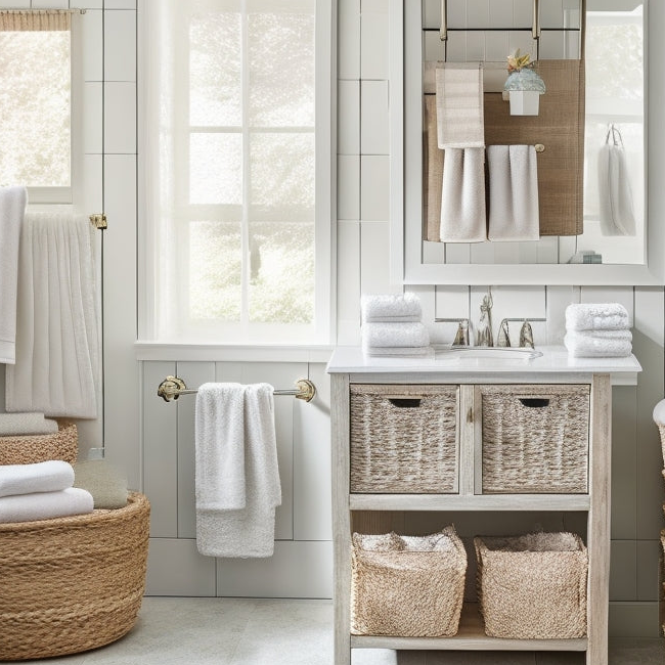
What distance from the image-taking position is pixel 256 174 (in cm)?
309

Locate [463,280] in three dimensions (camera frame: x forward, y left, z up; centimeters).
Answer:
(293, -38, 15)

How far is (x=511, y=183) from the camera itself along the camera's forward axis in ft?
9.35

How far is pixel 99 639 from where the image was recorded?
2.65m

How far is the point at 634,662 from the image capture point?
8.74ft

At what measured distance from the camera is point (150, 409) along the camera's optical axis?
10.1 feet

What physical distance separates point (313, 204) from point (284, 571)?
1.13m

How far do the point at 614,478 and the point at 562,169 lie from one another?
909 mm

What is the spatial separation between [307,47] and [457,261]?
2.62 feet

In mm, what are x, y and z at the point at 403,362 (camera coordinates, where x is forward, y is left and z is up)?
(2547, -180, -77)

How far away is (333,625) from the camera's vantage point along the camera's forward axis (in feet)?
9.27

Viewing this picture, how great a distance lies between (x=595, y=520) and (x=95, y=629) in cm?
132

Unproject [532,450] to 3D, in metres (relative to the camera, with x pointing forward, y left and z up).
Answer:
(2.51, -0.50, -0.30)

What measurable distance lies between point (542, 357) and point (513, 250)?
39cm

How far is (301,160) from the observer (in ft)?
10.1

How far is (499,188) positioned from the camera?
284cm

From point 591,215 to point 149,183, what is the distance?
51.6 inches

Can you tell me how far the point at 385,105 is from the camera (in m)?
2.96
